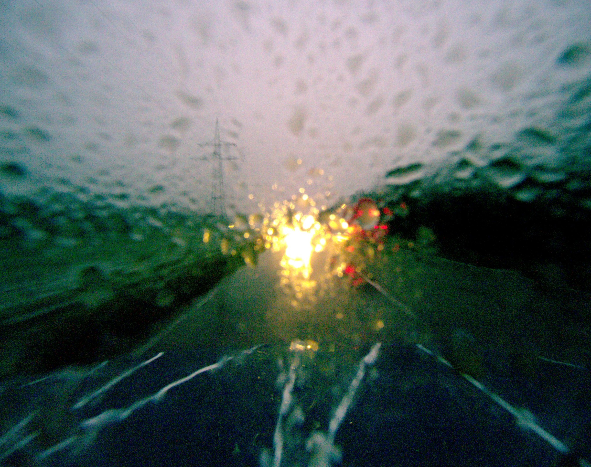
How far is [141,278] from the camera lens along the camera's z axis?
13.9 metres

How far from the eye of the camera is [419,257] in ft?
34.9

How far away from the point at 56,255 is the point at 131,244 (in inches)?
575

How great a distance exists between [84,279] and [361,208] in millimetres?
16900

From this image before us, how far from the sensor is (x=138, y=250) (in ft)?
98.6

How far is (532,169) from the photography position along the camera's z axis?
48.0 ft

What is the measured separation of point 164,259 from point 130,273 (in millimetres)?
6057

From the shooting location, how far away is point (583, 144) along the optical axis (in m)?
11.7

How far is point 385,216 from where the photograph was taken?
11.1m

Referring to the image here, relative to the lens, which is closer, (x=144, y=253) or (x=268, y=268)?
(x=268, y=268)

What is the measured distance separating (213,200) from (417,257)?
62.2m

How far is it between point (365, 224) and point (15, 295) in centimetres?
1712

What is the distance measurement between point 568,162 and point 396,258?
9.67m

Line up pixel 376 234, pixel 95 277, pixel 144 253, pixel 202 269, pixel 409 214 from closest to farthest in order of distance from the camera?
pixel 202 269 < pixel 376 234 < pixel 95 277 < pixel 409 214 < pixel 144 253

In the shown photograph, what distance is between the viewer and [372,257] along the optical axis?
11.0 m

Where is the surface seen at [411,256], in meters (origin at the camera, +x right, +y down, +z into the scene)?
(5.37, 1.06, 10.66)

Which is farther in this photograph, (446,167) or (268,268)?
(446,167)

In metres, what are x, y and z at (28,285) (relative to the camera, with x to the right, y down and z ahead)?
(-14.79, 2.89, 13.42)

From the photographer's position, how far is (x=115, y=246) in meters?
38.6

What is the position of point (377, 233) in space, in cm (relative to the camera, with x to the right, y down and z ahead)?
(396, -1, 1107)

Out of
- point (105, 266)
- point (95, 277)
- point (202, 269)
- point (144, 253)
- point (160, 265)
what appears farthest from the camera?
point (144, 253)

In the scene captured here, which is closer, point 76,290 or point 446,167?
point 76,290

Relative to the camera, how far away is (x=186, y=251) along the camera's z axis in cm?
2869
